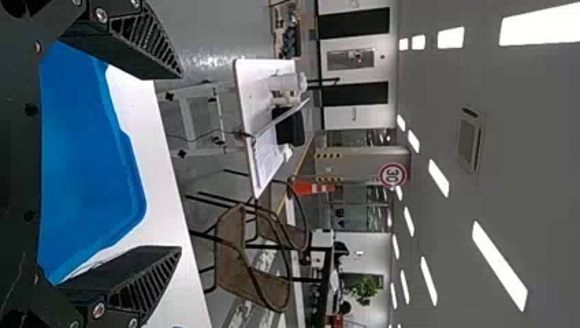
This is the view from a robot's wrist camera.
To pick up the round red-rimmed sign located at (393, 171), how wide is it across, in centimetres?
46.4
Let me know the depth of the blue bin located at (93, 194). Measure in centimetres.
39.7
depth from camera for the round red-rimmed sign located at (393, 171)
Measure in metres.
5.015
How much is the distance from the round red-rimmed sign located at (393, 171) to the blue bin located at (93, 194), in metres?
5.038
